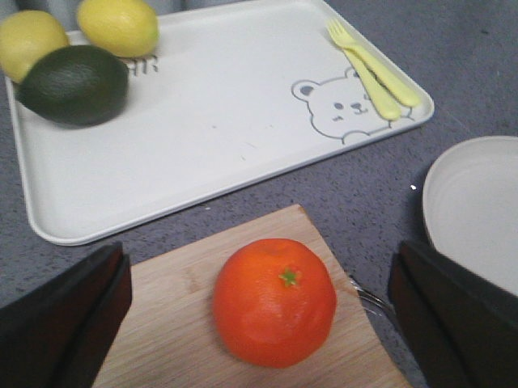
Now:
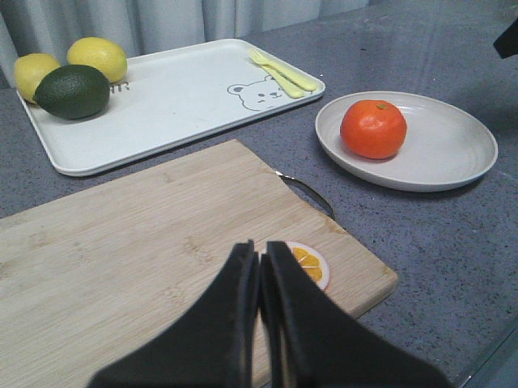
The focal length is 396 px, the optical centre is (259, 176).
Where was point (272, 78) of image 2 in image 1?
[355, 74]
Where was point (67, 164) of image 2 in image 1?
[56, 213]
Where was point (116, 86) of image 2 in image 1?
[140, 63]
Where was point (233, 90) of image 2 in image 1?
[300, 91]
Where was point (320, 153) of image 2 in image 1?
[418, 237]
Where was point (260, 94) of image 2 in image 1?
[337, 105]
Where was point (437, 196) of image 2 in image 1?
out of view
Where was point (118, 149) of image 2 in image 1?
[130, 190]
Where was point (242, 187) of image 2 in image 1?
hidden
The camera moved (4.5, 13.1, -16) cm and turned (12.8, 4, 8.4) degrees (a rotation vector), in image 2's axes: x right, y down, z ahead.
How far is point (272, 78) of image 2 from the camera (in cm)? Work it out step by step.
Same point in image 1: (355, 74)
Lens distortion: small
With the camera's turn undone = (355, 74) rotated by (-12.8, -4, -8.4) degrees = (315, 155)
Shift in y = 155 - 78 = 77 px
Pixels from centre = 155 - 176 = -21 px
Depth = (focal length × move down - pixels from centre × move ahead) / shift = (396 × 13.1 - (-21) × (-16)) / 77 = (5187.6 - 336) / 77 = 4851.6 / 77 = 63.0 cm
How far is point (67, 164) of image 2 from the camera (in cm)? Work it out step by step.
Same point in image 1: (56, 213)
Lens distortion: small
With the camera's turn undone = (56, 213) rotated by (-12.8, -4, -8.4) degrees = (22, 344)
Shift in y = 344 - 164 = 180 px
Pixels from centre = 344 - 176 = 168 px
Depth = (focal length × move down - pixels from centre × move ahead) / shift = (396 × 13.1 - 168 × (-16)) / 180 = (5187.6 - (-2688)) / 180 = 7875.6 / 180 = 43.8 cm
